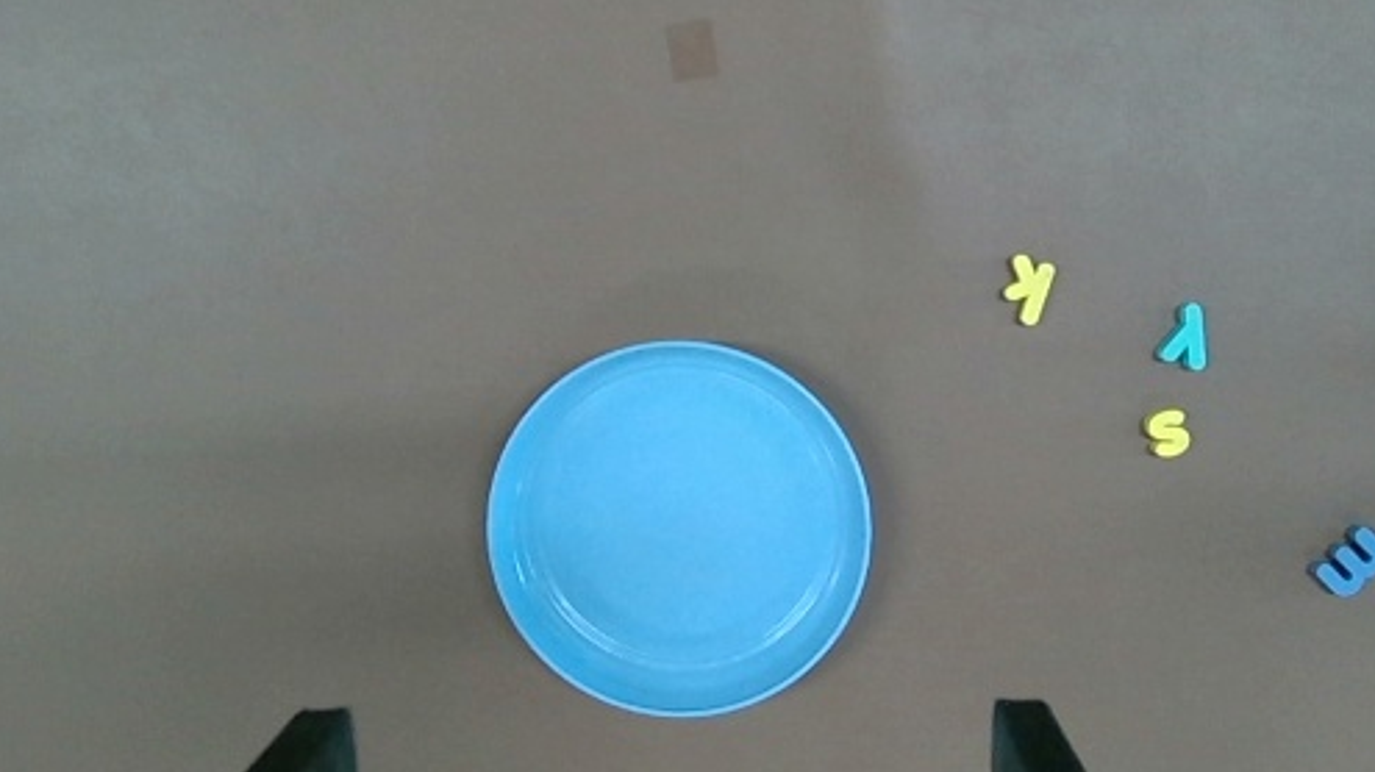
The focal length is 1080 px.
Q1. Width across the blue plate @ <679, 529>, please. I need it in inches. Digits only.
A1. 7.7

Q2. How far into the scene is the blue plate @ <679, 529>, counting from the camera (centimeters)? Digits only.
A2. 57.0

